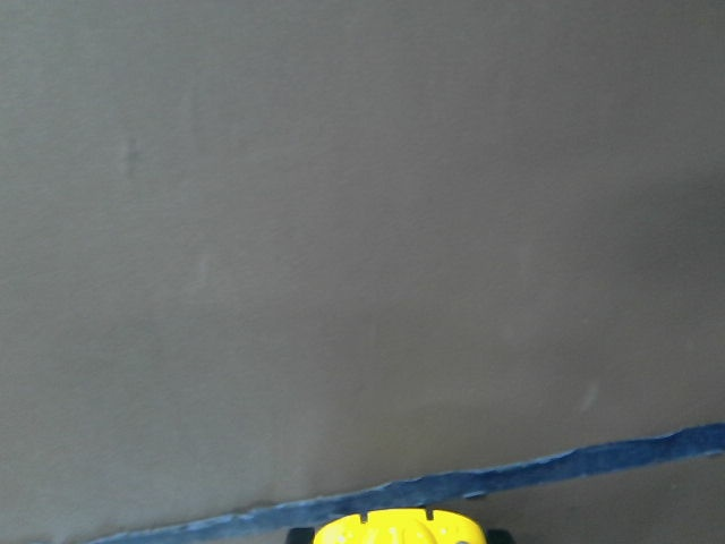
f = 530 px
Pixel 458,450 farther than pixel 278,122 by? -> 2.3 cm.
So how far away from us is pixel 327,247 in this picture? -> 13.4 cm.
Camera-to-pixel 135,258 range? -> 13.5 cm.
